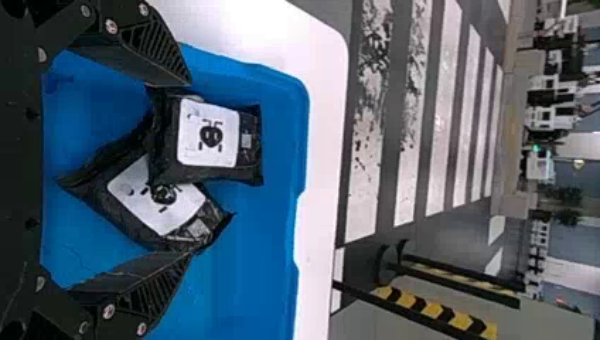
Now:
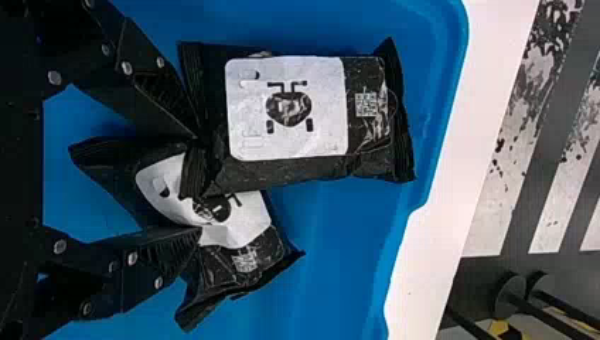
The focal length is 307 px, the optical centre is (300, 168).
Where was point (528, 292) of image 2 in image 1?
[399, 257]
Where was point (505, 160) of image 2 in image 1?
[364, 156]
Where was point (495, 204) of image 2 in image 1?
[364, 193]
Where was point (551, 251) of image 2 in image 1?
[408, 221]
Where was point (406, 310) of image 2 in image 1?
[308, 271]
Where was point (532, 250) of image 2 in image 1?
[396, 223]
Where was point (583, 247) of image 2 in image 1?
[427, 212]
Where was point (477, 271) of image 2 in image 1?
[361, 250]
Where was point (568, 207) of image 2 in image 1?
[412, 184]
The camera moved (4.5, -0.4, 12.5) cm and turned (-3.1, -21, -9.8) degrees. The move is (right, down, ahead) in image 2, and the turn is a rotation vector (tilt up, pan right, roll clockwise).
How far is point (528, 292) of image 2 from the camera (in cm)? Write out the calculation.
Match in image 1: (399, 257)
Lens distortion: small
Corrected for the turn = (399, 257) rotated by (3.1, 21, 9.8) degrees = (523, 285)
Shift in y = 285 - 292 = -7 px, too small to triangulate
Depth: about 207.7 cm
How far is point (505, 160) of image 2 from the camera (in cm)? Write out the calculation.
Match in image 1: (364, 156)
Lens distortion: small
Corrected for the turn = (364, 156) rotated by (3.1, 21, 9.8) degrees = (500, 160)
Shift in x = 500 - 505 = -5 px, too small to triangulate
Depth: about 164.7 cm
